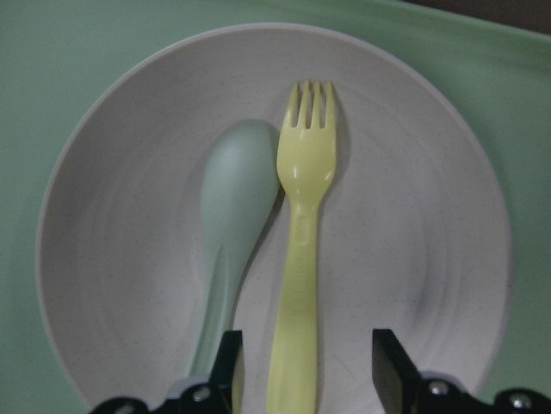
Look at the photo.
Depth reading at the spot at pixel (485,284)?
about 164 mm
Does the gap between the lens and the spot at pixel (192,182) exceed 100 mm? True or false?
true
How far off is the spot at pixel (137,329) from whoever took this picture?
about 192 mm
Order the spot at pixel (95,27) and the spot at pixel (341,71) by distance to the camera: which is closest?
the spot at pixel (341,71)
